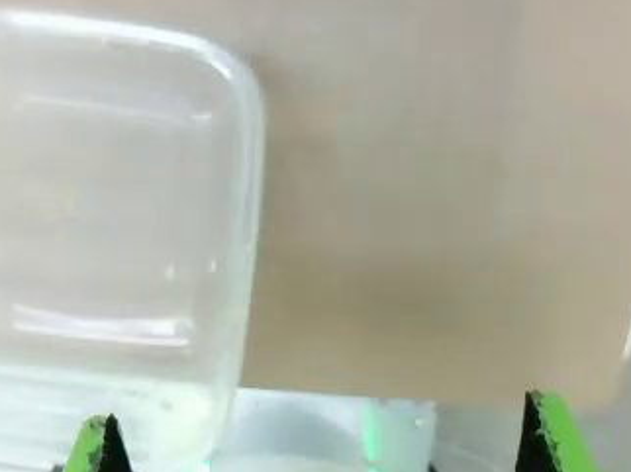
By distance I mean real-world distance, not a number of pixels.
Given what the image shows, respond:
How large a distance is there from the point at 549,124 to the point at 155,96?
22.1cm

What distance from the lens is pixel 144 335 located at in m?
0.407

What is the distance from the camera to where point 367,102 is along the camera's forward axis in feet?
1.252

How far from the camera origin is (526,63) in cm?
38.0

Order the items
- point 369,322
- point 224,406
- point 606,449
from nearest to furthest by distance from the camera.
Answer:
point 224,406 → point 369,322 → point 606,449

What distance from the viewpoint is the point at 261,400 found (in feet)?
1.738

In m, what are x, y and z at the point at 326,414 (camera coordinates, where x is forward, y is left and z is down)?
(0.532, -0.008, 0.136)

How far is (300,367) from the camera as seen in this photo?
0.415 meters

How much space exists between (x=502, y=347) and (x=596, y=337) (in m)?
0.063

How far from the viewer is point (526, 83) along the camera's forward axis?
38.3 cm

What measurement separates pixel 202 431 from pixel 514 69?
0.254 metres

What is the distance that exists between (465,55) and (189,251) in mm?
189

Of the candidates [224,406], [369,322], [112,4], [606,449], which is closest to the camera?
[224,406]

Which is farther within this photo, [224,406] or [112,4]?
[112,4]

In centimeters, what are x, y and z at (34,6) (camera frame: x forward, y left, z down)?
(36.0, 15.6, -12.8)

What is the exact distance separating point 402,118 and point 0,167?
230 mm

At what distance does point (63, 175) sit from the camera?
1.258 ft

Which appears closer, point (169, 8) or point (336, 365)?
point (169, 8)

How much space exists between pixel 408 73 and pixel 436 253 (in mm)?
103

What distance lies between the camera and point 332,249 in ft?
1.313

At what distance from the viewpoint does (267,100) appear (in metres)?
0.379

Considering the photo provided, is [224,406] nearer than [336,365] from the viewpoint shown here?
Yes

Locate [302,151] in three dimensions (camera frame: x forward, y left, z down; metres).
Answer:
(0.387, 0.007, -0.046)
